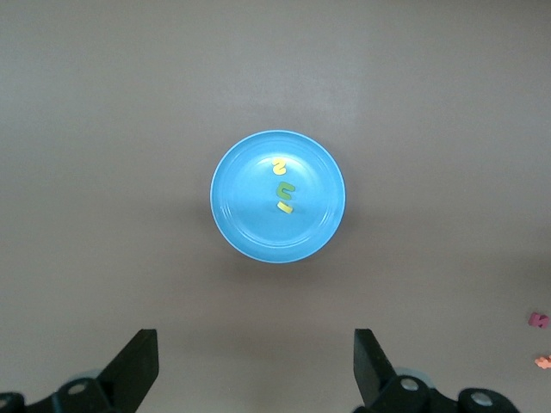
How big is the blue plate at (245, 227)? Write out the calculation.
Real size: about 19.8 cm
Edges: (210, 196), (345, 196)
Size in the image = 345 - 210 = 135 px
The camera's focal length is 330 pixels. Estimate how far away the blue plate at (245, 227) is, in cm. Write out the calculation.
Distance = focal length * real size / size in the image = 330 * 19.8 / 135 = 48.4 cm
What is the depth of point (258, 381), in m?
0.573
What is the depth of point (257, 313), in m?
0.549
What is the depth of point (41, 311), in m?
0.555
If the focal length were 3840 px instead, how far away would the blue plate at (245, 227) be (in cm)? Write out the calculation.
Distance = focal length * real size / size in the image = 3840 * 19.8 / 135 = 563.2 cm
